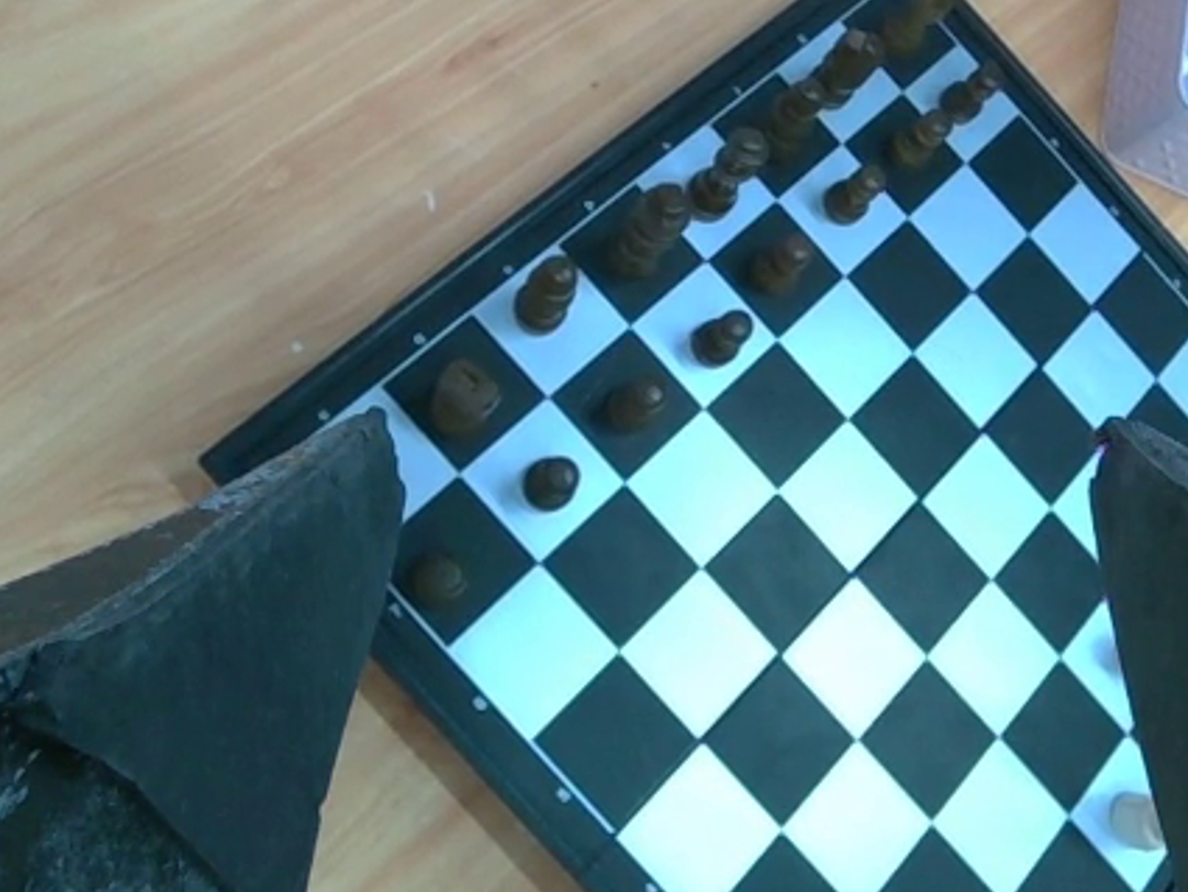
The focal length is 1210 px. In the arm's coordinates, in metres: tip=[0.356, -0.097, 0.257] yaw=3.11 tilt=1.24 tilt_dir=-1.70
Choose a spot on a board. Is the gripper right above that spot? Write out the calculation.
Board: pixel (764, 669)
Where the gripper would land: (517, 602)
Error right in the picture ≈ 0.077 m
Error up in the picture ≈ -0.017 m
Picture right, in the arm's axes = (cos(yaw), sin(yaw)) = (cos(3.11), sin(3.11)) = (-1.000, 0.032)
Picture up, in the arm's axes = (-sin(yaw), cos(yaw)) = (-0.032, -1.000)
Move = error right × picture right + error up × picture up = 0.077 × (-1.000, 0.032) + (-0.017) × (-0.032, -1.000) = (-0.076, 0.019) m
New position = tip + move = (0.356, -0.097) + (-0.076, 0.019) = (0.280, -0.078) m
Length of the move = √((-0.076)² + 0.019²) = 0.078 m
Lined up (within 0.02 m)? 0.078 ≥ 0.02, so no
